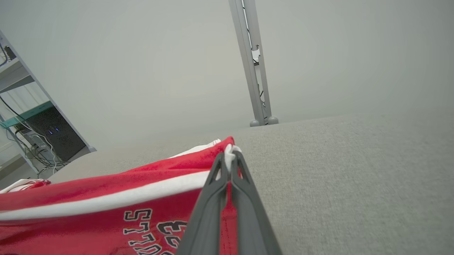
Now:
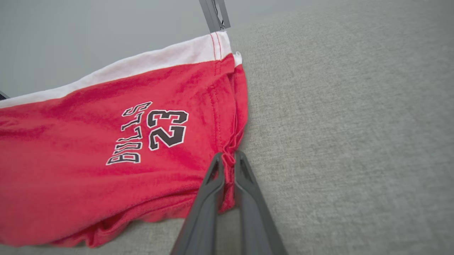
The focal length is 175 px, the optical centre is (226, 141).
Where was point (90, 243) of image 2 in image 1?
out of view
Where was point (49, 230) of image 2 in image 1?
out of view
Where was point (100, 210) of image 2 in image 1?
out of view
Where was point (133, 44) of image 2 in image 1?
[191, 112]
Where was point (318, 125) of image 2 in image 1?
out of view
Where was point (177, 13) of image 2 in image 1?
[231, 96]
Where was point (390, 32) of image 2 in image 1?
[404, 180]
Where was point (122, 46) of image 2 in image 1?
[182, 113]
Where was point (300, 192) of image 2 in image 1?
out of view
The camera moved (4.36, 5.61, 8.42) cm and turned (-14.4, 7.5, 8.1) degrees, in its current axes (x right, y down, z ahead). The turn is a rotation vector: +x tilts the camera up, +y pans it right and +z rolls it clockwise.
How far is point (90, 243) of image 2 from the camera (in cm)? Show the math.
Match in image 1: out of view, so can't triangulate
Depth: about 9.2 cm
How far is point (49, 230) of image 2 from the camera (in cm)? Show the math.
Match in image 1: out of view, so can't triangulate
Depth: about 9.3 cm
